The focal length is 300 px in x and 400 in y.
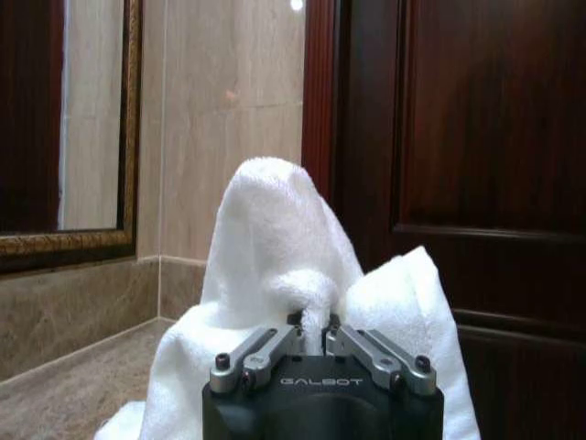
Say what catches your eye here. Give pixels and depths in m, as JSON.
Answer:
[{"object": "towel", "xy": [279, 275], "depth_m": 0.210}]

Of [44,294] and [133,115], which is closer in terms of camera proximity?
[44,294]

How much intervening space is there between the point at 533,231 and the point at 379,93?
0.40 m

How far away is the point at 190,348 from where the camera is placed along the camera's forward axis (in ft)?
0.70

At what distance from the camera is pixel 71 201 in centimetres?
87.2

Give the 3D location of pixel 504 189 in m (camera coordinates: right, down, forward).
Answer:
(0.446, -0.057, 0.638)

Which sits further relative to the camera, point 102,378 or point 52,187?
point 52,187

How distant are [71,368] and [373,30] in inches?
32.03

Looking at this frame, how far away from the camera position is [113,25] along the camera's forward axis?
0.84m

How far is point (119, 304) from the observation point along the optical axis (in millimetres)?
660

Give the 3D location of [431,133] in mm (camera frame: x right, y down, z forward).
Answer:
(309, -156, 680)

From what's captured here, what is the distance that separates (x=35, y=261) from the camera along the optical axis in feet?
1.63

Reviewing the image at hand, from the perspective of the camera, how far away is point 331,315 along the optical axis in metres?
0.21

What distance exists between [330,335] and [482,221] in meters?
0.61

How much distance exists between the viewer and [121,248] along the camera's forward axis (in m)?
0.66

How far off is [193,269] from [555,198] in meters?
0.81

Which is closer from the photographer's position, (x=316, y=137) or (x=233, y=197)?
(x=233, y=197)

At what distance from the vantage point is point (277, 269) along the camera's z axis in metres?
0.21
